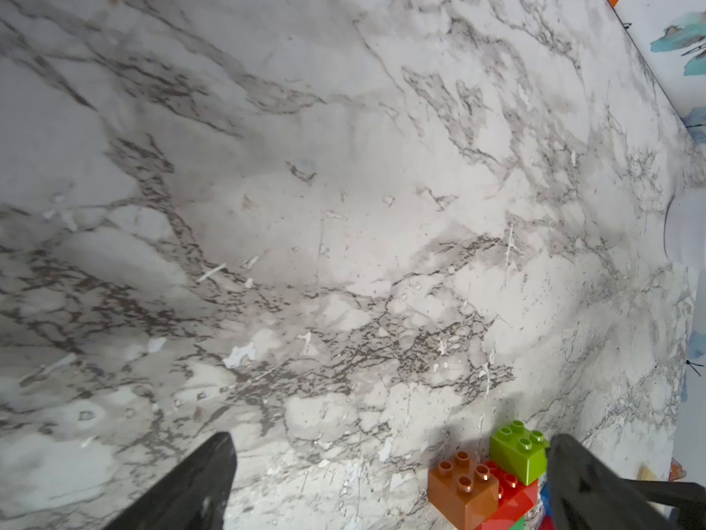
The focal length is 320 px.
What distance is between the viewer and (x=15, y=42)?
108 mm

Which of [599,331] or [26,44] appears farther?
[599,331]

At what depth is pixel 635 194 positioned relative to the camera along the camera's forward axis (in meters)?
0.341

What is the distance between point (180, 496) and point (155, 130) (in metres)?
0.111

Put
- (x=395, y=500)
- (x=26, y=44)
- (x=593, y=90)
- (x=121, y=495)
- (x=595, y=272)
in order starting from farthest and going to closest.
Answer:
(x=595, y=272), (x=593, y=90), (x=395, y=500), (x=121, y=495), (x=26, y=44)

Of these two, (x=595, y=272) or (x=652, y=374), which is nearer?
(x=595, y=272)

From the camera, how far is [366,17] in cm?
16.1

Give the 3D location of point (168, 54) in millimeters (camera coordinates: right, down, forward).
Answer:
(-66, -72, 126)

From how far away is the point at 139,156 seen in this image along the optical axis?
0.124 meters

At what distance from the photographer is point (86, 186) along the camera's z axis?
11.8cm

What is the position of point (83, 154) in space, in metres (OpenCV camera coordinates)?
(-0.088, -0.035, 0.117)

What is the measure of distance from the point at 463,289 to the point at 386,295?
0.063 metres

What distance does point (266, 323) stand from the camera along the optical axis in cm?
15.0

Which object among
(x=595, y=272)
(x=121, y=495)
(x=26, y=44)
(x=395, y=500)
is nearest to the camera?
(x=26, y=44)

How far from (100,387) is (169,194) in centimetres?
6.8

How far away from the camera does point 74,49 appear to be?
0.375ft

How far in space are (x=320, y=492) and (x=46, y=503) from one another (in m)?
0.106

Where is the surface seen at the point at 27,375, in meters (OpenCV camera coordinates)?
(-0.103, 0.033, 0.116)

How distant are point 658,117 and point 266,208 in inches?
19.39

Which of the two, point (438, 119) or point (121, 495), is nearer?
point (121, 495)

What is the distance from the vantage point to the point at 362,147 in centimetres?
16.6

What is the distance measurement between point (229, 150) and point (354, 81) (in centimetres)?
7.0

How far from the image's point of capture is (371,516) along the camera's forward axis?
188 mm
